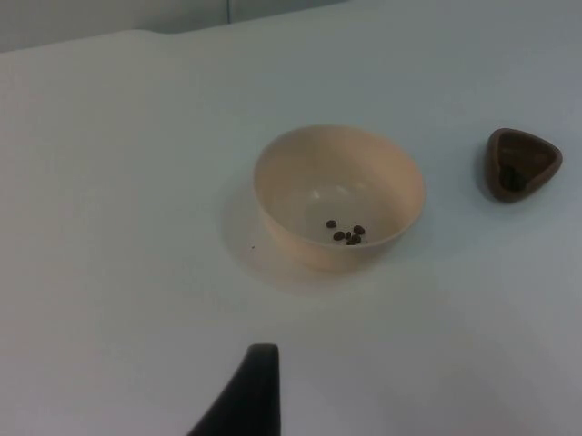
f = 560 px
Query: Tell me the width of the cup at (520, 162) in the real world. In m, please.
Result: Approximately 0.065 metres
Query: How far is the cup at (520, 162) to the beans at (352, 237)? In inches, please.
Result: Approximately 8.5 inches
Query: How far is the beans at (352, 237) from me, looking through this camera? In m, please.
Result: Approximately 0.509 metres
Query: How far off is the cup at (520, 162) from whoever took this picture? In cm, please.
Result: Approximately 58.9 centimetres
